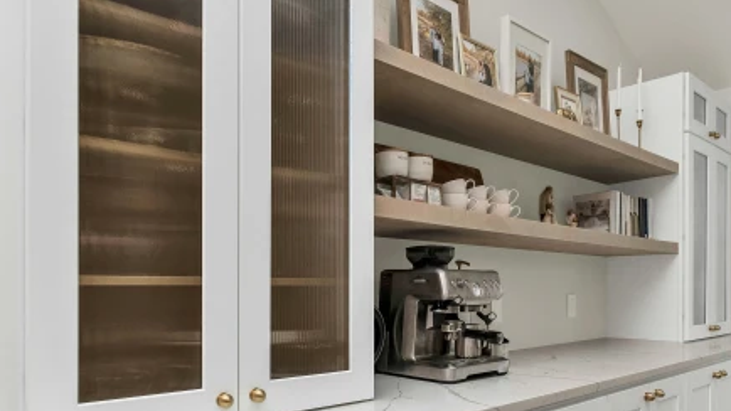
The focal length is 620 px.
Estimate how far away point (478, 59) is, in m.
2.172
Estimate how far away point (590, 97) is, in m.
2.885
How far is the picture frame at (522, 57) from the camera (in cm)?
244.7
